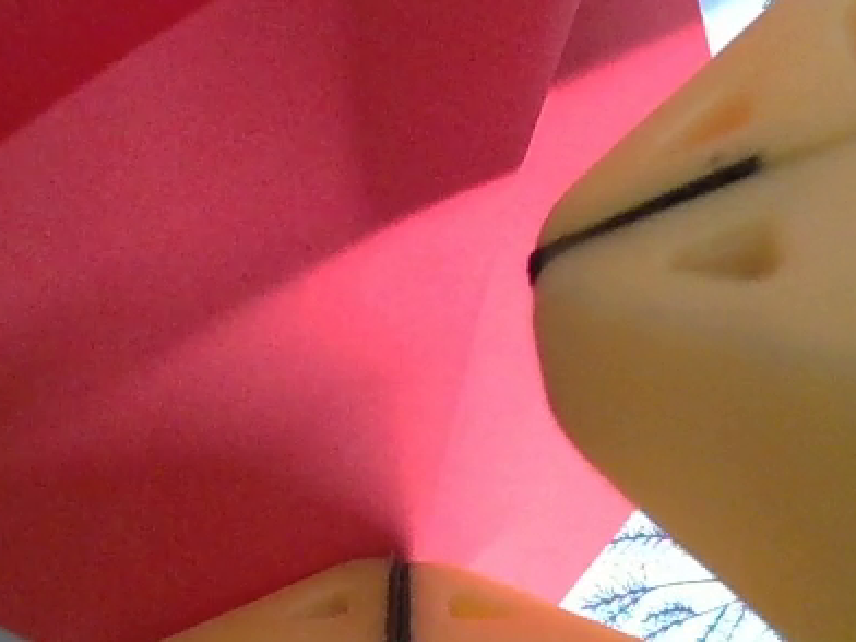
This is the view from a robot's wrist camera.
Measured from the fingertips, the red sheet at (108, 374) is 4.4 centimeters away.
